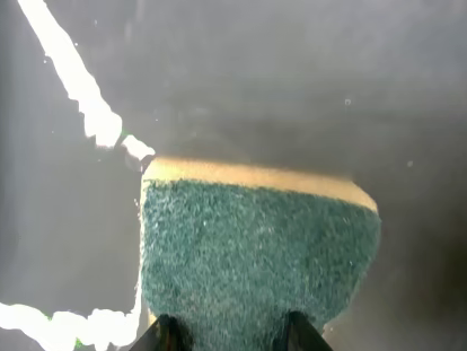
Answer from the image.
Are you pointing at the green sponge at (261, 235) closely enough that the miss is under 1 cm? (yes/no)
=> no
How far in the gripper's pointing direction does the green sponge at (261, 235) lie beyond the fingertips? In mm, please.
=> 6
